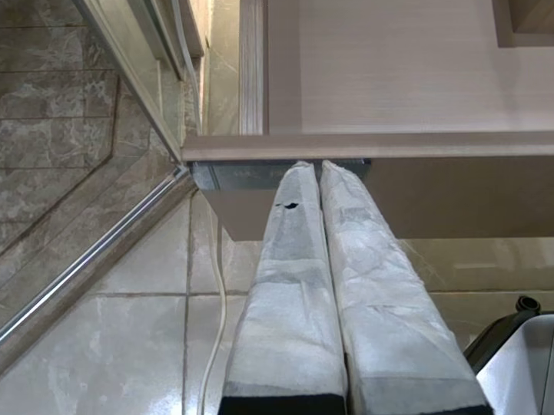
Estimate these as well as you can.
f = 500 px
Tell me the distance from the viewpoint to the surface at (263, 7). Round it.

0.37 meters.

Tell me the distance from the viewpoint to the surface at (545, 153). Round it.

0.27 meters.

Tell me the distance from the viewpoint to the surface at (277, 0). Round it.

0.50 meters.

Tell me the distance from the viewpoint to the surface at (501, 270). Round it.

0.69 meters.

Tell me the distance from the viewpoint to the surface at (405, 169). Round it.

0.28 meters.

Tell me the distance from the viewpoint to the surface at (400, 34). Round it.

0.49 meters.

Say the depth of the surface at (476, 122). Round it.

0.47 meters.

